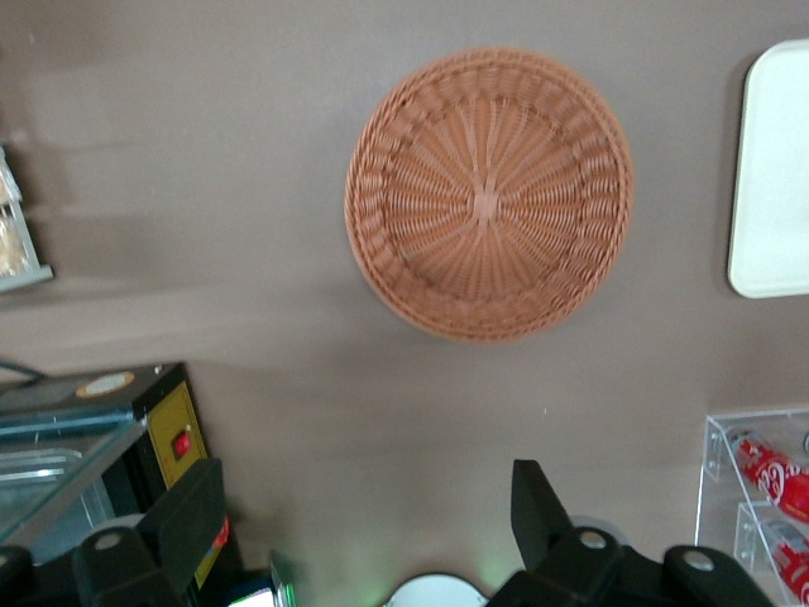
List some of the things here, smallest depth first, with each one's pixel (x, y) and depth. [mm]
1. black and yellow machine: [82, 454], 457 mm
2. red soda bottle: [784, 482], 525 mm
3. round wicker basket: [488, 196], 539 mm
4. white rack: [10, 197], 546 mm
5. white tray: [769, 257], 560 mm
6. white round object: [108, 383], 568 mm
7. clear plastic container: [732, 512], 655 mm

